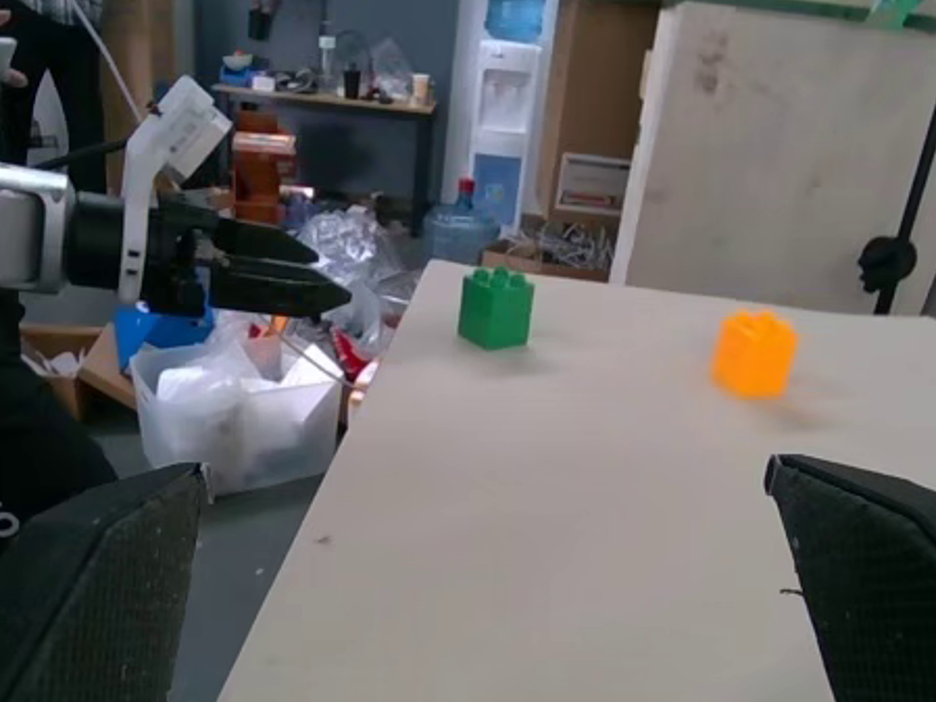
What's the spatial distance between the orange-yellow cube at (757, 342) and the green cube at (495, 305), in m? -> 0.161 metres
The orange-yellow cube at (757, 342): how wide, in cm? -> 4.3 centimetres
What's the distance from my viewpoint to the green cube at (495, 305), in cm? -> 51.4 centimetres
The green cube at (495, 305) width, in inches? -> 1.8 inches
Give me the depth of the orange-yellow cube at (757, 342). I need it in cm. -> 49.2 centimetres
